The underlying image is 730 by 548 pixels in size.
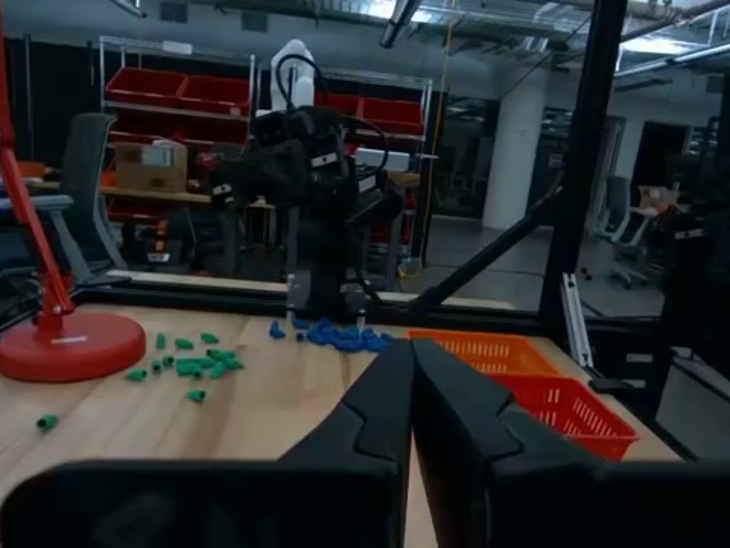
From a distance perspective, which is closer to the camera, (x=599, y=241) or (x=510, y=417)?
(x=510, y=417)

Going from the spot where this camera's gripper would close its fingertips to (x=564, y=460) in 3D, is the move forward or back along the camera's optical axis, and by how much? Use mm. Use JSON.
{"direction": "back", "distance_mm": 53}

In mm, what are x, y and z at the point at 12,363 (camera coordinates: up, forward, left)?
(-91, 503, 359)

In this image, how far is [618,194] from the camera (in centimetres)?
464.8

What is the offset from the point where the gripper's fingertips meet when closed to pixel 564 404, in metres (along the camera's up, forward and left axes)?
(-0.113, 0.389, -0.193)

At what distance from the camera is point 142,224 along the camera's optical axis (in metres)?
2.758

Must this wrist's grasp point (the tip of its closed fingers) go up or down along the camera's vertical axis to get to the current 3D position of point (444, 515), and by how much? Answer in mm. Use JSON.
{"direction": "down", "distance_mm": 19}

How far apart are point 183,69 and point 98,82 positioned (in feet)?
2.236

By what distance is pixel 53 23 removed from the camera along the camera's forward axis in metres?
4.220

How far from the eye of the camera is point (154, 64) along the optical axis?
13.385 feet

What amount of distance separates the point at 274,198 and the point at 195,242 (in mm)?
2284

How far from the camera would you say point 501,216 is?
16.342 ft

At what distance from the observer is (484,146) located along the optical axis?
490.5cm

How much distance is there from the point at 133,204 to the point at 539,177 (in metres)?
3.770

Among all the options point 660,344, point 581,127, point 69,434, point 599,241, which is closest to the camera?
point 69,434

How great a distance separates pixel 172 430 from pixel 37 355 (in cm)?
18.7

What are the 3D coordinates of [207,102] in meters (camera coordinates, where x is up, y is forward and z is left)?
(1.270, 3.678, 1.168)

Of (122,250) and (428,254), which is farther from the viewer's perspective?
(428,254)

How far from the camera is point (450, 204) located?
4.967 m

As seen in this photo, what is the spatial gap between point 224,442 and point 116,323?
261mm

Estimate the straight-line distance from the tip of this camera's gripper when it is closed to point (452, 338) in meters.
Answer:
0.513

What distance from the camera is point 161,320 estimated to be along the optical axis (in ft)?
2.297

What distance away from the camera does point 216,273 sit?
2926 millimetres

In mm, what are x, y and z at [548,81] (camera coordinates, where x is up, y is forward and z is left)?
(1914, 4860, -1824)

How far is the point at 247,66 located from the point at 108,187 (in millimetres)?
2031

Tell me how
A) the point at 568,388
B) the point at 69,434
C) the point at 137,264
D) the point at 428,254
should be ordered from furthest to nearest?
the point at 428,254 > the point at 137,264 > the point at 568,388 > the point at 69,434
